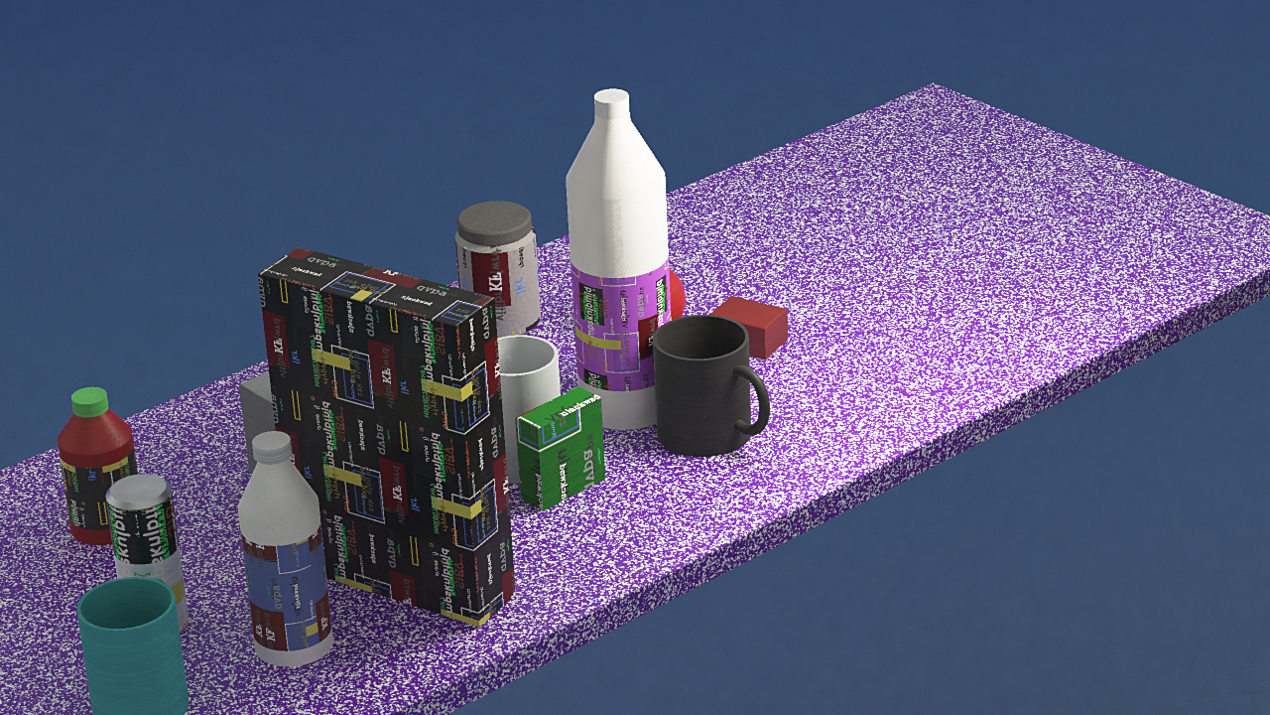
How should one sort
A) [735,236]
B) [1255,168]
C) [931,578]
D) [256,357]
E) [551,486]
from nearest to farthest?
[551,486] < [735,236] < [931,578] < [256,357] < [1255,168]

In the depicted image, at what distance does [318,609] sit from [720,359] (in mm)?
450

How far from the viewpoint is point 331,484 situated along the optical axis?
262.0 centimetres

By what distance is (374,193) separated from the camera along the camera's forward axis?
16.245 ft

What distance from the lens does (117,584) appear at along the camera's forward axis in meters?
2.50

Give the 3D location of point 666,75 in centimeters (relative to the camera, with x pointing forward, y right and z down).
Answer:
(530.2, 5.2, -47.1)

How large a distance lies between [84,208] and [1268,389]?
1.86 metres

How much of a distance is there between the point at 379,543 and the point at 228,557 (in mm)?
165

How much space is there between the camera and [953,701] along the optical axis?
3.69 metres

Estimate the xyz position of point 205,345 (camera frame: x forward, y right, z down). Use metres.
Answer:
(4.534, -0.615, -0.018)

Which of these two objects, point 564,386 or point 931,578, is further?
point 931,578

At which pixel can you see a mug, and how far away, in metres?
[705, 386], 2.791 metres

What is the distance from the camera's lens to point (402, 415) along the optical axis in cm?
254.0

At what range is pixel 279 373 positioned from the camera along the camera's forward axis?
2.60m

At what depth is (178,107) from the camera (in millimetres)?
5272

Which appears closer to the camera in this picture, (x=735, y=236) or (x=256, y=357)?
(x=735, y=236)

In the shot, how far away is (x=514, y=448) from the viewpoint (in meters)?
2.78

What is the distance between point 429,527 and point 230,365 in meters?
1.94
